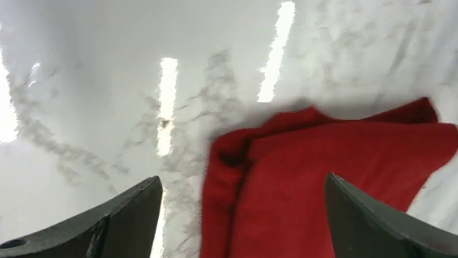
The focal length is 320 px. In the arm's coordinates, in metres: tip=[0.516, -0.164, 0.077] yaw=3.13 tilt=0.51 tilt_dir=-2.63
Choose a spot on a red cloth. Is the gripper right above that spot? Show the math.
Red cloth: at (267, 257)
Where the gripper would land: (197, 115)
Offset right in the picture ≈ 0.037 m
Offset up in the picture ≈ -0.128 m
Picture right, in the arm's axes = (cos(yaw), sin(yaw)) = (cos(3.13), sin(3.13)) = (-1.000, 0.012)
Picture up, in the arm's axes = (-sin(yaw), cos(yaw)) = (-0.012, -1.000)
Move = offset right × picture right + offset up × picture up = 0.037 × (-1.000, 0.012) + (-0.128) × (-0.012, -1.000) = (-0.035, 0.128) m
New position = tip + move = (0.516, -0.164) + (-0.035, 0.128) = (0.481, -0.036) m
Distance to move = √((-0.035)² + 0.128²) = 0.133 m
Lined up (within 0.02 m)? 0.133 ≥ 0.02, so no
